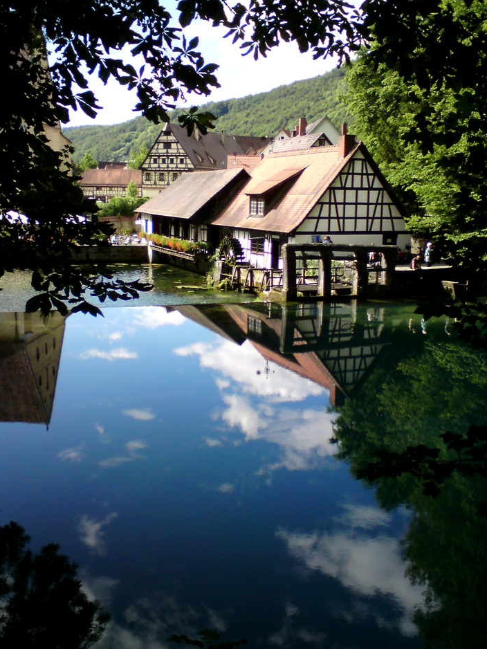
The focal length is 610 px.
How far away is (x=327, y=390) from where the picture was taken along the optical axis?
1346 cm

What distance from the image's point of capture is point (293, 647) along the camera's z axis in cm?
537

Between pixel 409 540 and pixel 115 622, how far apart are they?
3.56 metres

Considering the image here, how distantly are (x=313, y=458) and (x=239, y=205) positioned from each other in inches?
1002

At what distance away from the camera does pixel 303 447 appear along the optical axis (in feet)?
33.5

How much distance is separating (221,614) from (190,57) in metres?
4.93

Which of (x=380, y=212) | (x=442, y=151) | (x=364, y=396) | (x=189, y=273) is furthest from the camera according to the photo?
(x=189, y=273)

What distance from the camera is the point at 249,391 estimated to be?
13.1 m

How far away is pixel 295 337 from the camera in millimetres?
18594

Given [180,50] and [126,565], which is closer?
[180,50]

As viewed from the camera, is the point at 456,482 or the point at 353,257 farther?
the point at 353,257

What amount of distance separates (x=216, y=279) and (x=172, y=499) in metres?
22.0

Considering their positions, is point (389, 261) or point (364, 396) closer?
point (364, 396)

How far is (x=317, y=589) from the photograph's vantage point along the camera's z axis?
6.27 meters

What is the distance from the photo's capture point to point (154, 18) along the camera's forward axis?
14.7 feet

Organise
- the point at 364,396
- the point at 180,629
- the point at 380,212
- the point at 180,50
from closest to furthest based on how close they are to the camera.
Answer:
the point at 180,50, the point at 180,629, the point at 364,396, the point at 380,212

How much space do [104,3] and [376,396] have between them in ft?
32.8

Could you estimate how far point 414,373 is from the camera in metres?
14.4

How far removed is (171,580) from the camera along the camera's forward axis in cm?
639

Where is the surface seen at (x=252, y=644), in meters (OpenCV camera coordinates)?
(0.08, 2.89, 5.44)

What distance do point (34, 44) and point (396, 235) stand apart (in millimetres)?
26349

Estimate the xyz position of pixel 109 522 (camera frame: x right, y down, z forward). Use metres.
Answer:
(-1.68, 2.49, 7.63)

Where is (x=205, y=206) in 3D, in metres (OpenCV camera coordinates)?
(-2.24, -6.91, 35.70)
